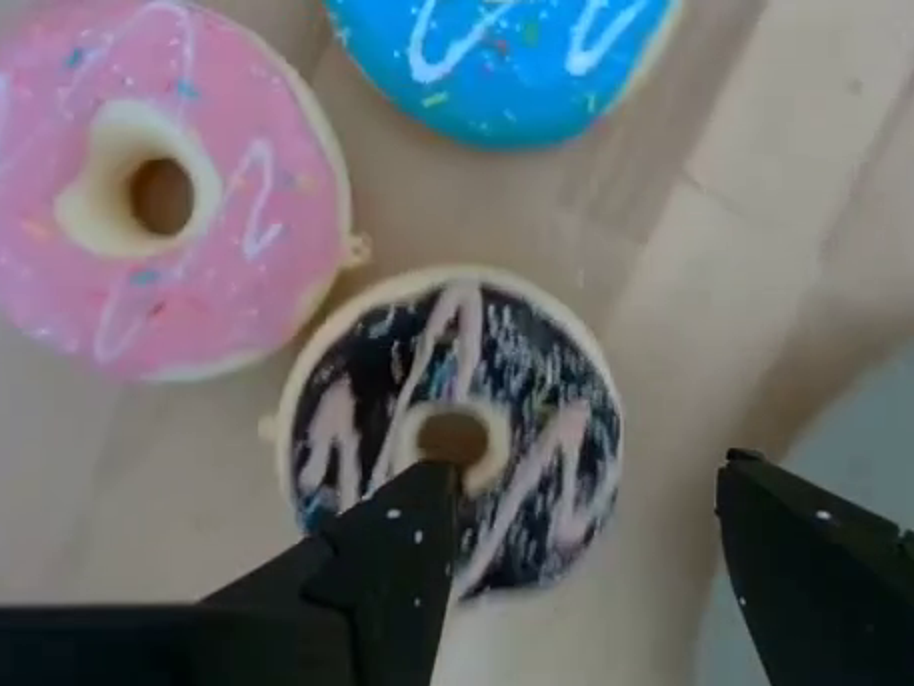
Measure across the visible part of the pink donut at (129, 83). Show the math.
Actual span ≈ 7.9 cm
Edges: (14, 323), (279, 58)
Apparent span = √((279 - 14)² + (323 - 58)²) = 375 px
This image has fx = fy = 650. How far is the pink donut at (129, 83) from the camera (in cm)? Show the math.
Depth = focal length · actual span / apparent span = 650 · 7.9 / 375 = 13.7 cm
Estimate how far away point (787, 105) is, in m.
0.168
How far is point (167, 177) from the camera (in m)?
0.149
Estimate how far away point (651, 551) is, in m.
0.184
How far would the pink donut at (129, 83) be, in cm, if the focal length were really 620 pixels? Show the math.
Depth = focal length · actual span / apparent span = 620 · 7.9 / 375 = 13.1 cm
